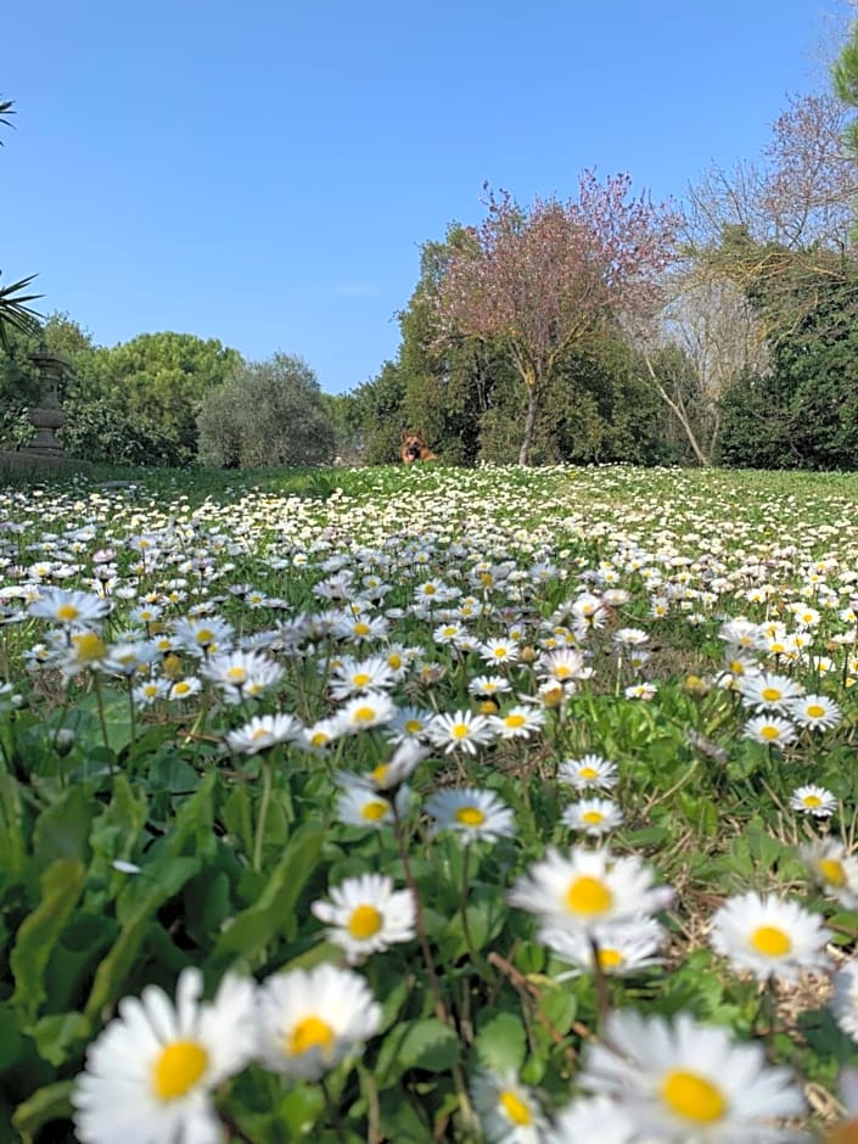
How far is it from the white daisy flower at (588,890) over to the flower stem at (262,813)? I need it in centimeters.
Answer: 9.7 centimeters
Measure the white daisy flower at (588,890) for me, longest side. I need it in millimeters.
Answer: 28 millimeters
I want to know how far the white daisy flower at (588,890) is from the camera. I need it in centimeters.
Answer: 17.7 centimeters
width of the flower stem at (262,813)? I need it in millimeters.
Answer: 2 millimeters
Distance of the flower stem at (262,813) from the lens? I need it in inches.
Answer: 9.7 inches
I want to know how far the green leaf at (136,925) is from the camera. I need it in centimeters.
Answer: 19.8 centimeters
